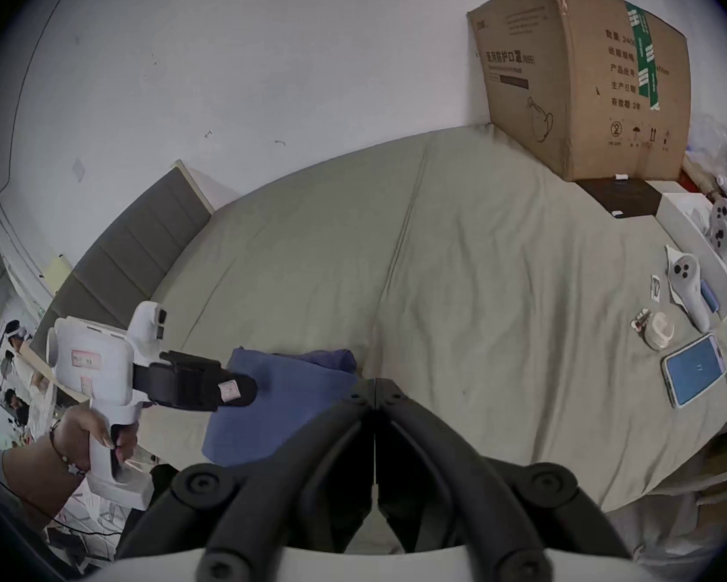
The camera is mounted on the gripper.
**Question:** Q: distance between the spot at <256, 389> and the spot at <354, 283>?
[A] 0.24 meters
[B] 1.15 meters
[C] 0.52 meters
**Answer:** A

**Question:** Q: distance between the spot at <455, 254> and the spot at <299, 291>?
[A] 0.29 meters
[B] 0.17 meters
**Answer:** A

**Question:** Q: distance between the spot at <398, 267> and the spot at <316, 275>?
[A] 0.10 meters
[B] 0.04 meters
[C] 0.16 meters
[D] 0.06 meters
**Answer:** C

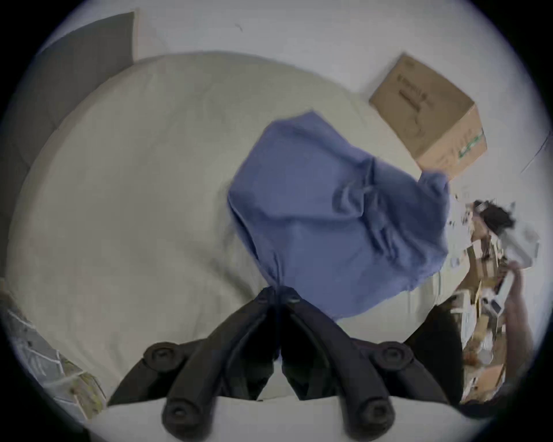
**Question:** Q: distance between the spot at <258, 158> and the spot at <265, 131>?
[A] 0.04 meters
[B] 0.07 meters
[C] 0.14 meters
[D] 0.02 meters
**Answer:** B

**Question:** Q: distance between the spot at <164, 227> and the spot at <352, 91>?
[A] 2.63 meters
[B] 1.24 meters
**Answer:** B

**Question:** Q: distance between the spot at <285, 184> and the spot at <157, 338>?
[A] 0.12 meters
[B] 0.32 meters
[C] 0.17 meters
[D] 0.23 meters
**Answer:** D

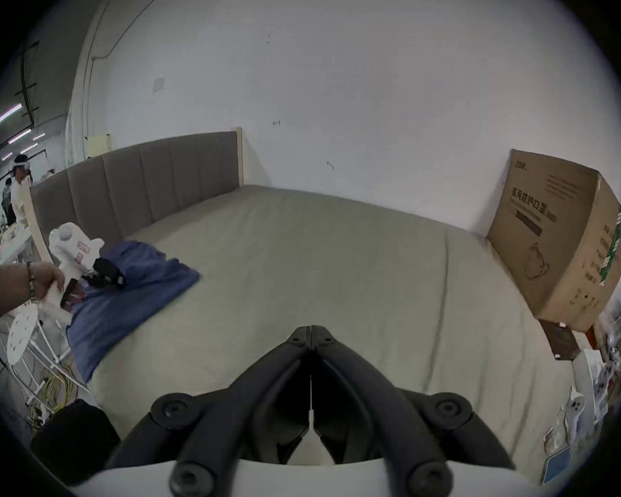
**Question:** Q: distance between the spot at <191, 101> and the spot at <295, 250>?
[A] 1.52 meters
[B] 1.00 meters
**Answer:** A

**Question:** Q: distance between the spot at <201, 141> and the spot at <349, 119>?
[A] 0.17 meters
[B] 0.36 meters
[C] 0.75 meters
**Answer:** C

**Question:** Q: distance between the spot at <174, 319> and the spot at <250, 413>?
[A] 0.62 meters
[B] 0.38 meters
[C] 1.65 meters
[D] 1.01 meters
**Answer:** B

